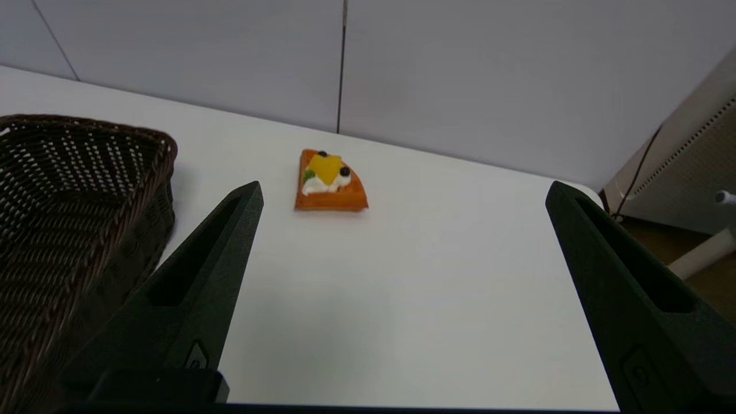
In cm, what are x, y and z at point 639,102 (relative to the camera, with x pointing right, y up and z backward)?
(33.2, 12.9, -45.3)

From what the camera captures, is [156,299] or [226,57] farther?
[226,57]

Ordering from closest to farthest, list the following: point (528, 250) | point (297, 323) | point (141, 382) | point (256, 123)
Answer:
point (141, 382)
point (297, 323)
point (528, 250)
point (256, 123)

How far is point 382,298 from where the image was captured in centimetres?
41.7

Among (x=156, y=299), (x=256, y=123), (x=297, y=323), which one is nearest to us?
(x=156, y=299)

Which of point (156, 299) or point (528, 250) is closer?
point (156, 299)

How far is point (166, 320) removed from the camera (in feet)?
0.243

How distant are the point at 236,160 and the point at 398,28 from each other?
0.929 feet

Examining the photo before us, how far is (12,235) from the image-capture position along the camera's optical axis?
0.399 metres

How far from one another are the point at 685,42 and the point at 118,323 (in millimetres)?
540

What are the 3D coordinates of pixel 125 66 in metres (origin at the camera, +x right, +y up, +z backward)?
(-0.375, 0.216, -0.568)

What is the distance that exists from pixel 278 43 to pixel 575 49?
36.5 cm

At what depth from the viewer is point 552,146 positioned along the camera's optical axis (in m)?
0.532

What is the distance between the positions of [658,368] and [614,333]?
15 mm

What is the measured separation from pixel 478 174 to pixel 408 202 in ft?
0.426

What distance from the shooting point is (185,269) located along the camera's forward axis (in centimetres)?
9.2

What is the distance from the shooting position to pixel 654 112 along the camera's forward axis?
462mm

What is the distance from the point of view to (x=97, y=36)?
53.4 centimetres

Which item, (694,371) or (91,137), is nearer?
(694,371)

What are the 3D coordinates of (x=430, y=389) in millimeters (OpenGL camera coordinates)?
(60, -178, -360)

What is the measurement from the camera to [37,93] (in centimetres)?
57.8

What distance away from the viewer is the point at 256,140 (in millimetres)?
563

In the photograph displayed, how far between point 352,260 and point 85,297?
0.840 ft
